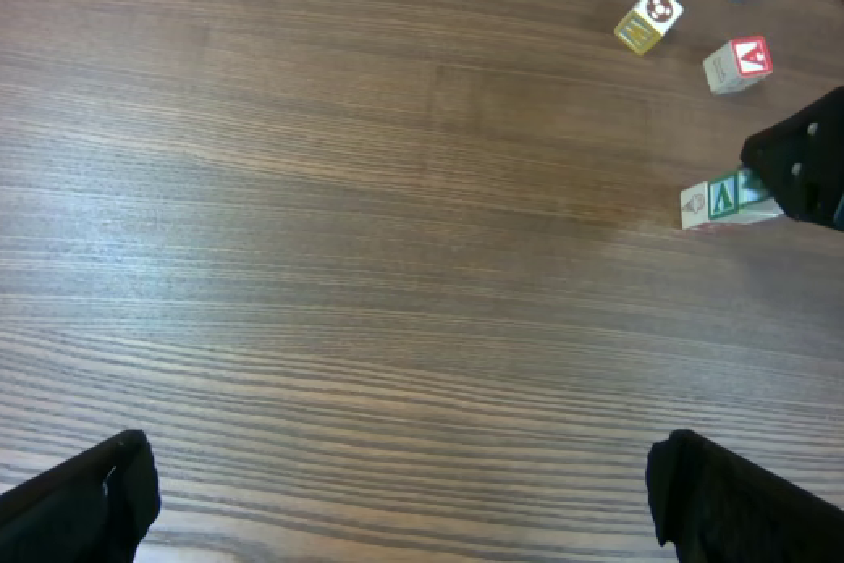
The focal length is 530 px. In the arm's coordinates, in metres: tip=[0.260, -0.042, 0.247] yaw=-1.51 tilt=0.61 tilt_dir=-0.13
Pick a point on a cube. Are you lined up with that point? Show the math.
Cube: at (739, 63)
Spot straight below the gripper: (359, 378)
Error right in the image ≈ 0.279 m
Error up in the image ≈ 0.232 m
Image right, in the arm's axes = (cos(yaw), sin(yaw)) = (cos(-1.51), sin(-1.51)) = (0.061, -0.998)
Image up, in the arm's axes = (-sin(yaw), cos(yaw)) = (0.998, 0.061)
Move = error right × image right + error up × image up = 0.279 × (0.061, -0.998) + 0.232 × (0.998, 0.061) = (0.249, -0.264) m
Goal = tip + move = (0.260, -0.042) + (0.249, -0.264) = (0.509, -0.306) m
Distance to move = √(0.249² + (-0.264)²) = 0.363 m
Lined up (within 0.02 m)? 0.363 ≥ 0.02, so no
